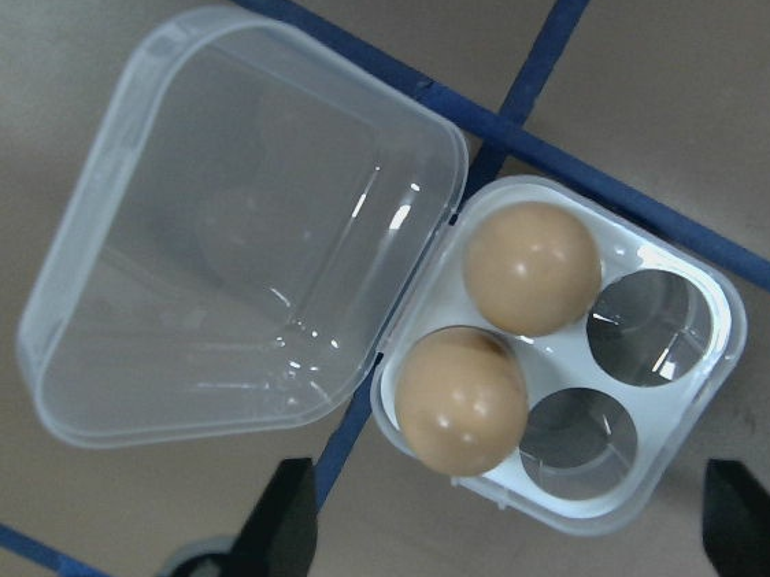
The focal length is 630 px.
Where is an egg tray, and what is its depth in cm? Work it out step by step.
Position in the image: (622, 380)
Opposite edges: (413, 279), (686, 434)
Apparent size = √((686 - 413)² + (434 - 279)²) = 314 px
True size ≈ 10.5 cm
Depth = focal length × true size / apparent size = 630 × 10.5 / 314 = 21.1 cm
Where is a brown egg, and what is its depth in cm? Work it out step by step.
Position in the image: (461, 392)
Opposite edges: (461, 326), (461, 474)
Apparent size = 474 - 326 = 148 px
True size ≈ 4.4 cm
Depth = focal length × true size / apparent size = 630 × 4.4 / 148 = 18.7 cm
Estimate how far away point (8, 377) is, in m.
0.244
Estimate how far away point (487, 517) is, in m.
0.252
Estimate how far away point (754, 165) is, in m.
0.226
